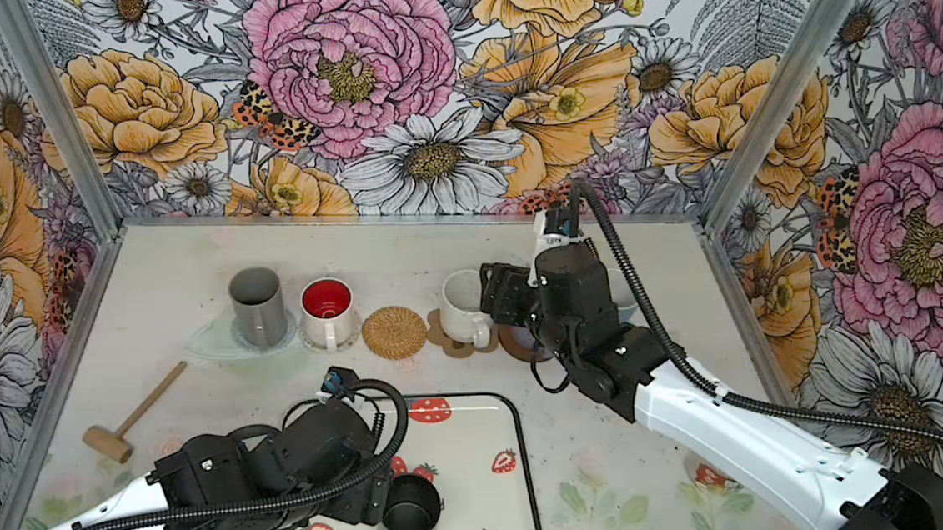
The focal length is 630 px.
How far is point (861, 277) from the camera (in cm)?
90.4
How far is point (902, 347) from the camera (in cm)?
82.8
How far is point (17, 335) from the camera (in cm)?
97.4
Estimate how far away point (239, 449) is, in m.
0.53
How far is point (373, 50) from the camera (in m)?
1.02
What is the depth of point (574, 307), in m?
0.62
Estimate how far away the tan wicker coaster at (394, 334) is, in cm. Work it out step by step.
Edges: (372, 312), (415, 355)
Physical size ≈ 10.8 cm
Size in the image = √((415 − 372)² + (355 − 312)²) = 61 px
Depth = focal length × physical size ÷ size in the image = 630 × 10.8 ÷ 61 = 111.5 cm
